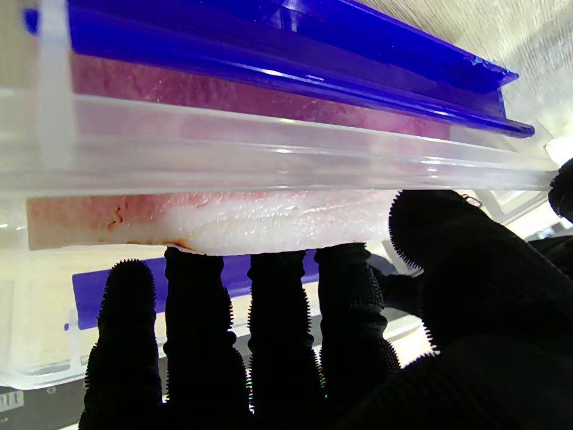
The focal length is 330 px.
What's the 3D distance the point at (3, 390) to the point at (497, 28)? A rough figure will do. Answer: Around 51cm.
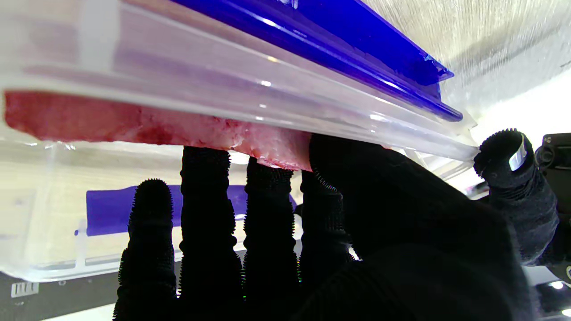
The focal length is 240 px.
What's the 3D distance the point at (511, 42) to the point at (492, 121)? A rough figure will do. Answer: Around 16cm.
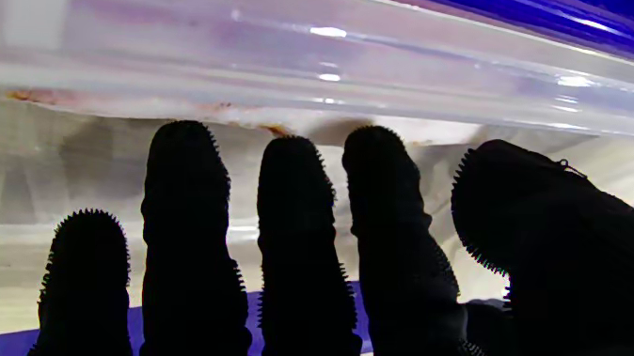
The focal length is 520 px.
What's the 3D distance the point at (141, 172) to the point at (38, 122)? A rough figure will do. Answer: Around 3cm.
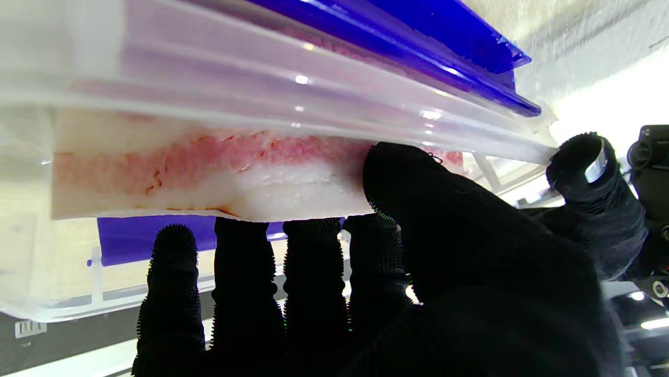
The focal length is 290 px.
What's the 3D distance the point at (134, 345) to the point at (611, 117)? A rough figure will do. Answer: Around 66cm.
